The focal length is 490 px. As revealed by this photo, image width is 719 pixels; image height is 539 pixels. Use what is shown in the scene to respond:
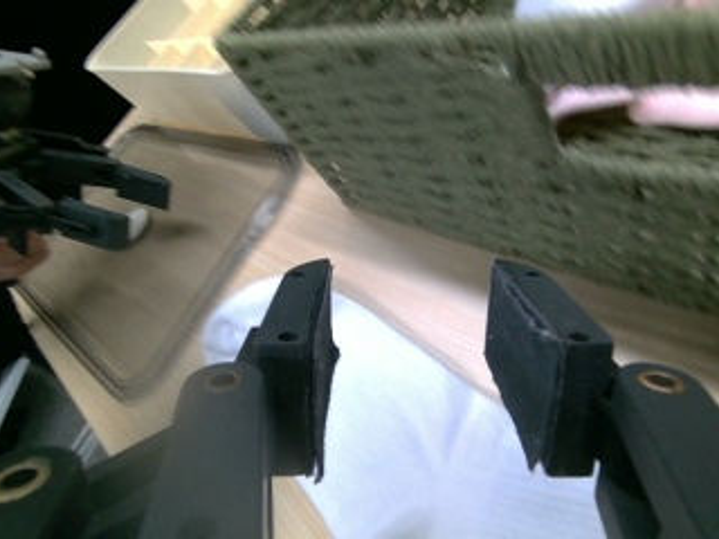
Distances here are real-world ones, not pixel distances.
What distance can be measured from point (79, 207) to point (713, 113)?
32.0 centimetres

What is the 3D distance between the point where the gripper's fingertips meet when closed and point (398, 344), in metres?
0.12

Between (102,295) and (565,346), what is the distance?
390 millimetres

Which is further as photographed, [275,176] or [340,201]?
[275,176]

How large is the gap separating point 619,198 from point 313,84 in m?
0.12

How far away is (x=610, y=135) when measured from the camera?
0.22m

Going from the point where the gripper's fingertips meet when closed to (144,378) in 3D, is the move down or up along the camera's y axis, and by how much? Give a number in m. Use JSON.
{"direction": "down", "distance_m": 0.059}

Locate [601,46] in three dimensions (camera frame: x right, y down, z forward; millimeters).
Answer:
(53, -49, 105)

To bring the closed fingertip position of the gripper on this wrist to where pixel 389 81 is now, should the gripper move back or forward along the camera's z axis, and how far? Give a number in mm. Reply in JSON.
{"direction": "forward", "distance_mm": 50}

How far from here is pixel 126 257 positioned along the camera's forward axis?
397mm

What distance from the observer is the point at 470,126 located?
0.16 m

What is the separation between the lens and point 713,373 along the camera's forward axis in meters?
0.16

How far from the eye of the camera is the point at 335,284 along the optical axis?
0.27 metres

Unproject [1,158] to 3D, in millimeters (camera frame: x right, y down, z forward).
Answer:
(-220, -68, 300)

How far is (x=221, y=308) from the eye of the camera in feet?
1.00

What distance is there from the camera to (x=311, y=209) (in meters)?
0.31

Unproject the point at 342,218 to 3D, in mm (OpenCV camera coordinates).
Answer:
(-10, -30, 292)

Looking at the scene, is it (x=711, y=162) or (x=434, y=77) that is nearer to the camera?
(x=434, y=77)

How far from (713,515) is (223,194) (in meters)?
0.36

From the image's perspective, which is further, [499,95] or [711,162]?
[711,162]

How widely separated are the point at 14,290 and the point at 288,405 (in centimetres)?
50.7

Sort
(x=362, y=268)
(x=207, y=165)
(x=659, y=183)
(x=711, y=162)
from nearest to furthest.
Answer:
(x=659, y=183), (x=711, y=162), (x=362, y=268), (x=207, y=165)

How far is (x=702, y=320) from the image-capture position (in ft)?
0.56

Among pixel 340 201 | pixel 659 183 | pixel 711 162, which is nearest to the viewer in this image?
pixel 659 183

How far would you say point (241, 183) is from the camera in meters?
0.36

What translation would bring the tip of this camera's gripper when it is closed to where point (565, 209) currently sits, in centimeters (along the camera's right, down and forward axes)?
(6.0, -2.9, 5.3)

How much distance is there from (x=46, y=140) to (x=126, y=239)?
0.373 ft
